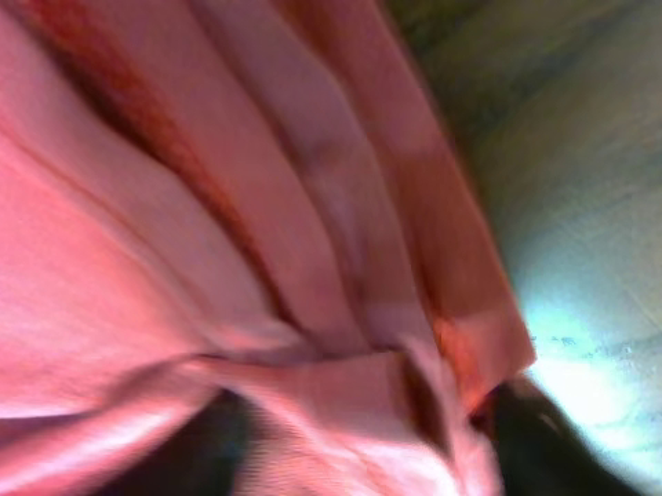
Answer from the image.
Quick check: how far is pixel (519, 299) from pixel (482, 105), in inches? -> Estimated: 1.5 in.
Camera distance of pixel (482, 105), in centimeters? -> That's 6.3 cm.
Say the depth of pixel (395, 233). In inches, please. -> The depth is 2.9 in.
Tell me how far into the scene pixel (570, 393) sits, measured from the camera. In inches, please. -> Pixel (570, 393) sits about 3.7 in away.
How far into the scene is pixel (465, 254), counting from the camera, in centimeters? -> The camera is 7.5 cm from pixel (465, 254).
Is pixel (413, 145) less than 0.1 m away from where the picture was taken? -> Yes.
